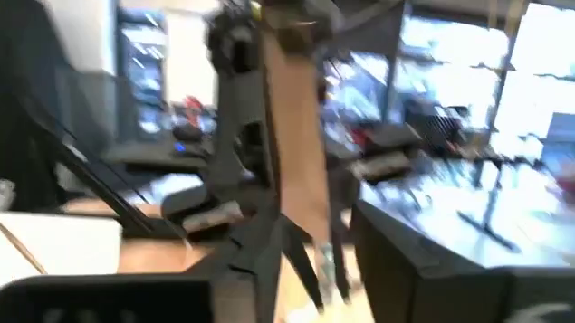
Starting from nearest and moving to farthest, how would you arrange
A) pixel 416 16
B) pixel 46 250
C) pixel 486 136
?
pixel 46 250 < pixel 416 16 < pixel 486 136

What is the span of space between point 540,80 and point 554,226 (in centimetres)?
140.4

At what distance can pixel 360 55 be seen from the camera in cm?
261.5

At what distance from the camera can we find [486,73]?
265.9cm

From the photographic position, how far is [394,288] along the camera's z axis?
0.232 ft

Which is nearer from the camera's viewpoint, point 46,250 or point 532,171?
point 46,250

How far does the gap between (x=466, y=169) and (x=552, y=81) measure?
110.1 centimetres

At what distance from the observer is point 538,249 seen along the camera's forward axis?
7.848 ft

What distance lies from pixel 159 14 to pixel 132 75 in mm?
587

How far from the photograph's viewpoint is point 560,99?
2700 mm

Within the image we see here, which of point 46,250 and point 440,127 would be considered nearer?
point 46,250

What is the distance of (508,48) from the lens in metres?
2.62

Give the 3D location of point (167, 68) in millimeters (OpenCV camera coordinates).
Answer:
(-1086, -841, 2662)

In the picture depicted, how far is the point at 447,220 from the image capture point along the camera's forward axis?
2.73 meters

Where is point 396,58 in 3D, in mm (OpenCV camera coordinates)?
(981, -930, 2627)

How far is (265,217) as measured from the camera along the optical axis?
0.09 metres

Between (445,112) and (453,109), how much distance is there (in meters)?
0.08

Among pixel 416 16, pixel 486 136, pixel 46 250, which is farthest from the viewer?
pixel 486 136

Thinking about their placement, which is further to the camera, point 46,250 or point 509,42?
point 509,42

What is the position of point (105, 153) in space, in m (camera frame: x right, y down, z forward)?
(-0.595, -0.026, 0.965)

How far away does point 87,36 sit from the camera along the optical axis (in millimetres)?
2471

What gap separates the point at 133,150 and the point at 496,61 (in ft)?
10.06

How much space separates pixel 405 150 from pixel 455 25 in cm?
301.0
